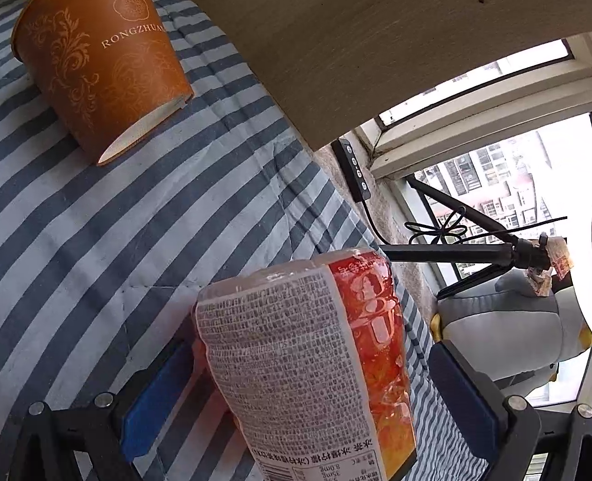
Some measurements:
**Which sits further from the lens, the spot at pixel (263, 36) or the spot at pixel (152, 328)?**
spot at pixel (263, 36)

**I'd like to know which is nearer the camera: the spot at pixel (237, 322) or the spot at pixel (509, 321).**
spot at pixel (237, 322)

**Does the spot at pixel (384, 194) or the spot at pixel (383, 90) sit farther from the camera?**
spot at pixel (384, 194)

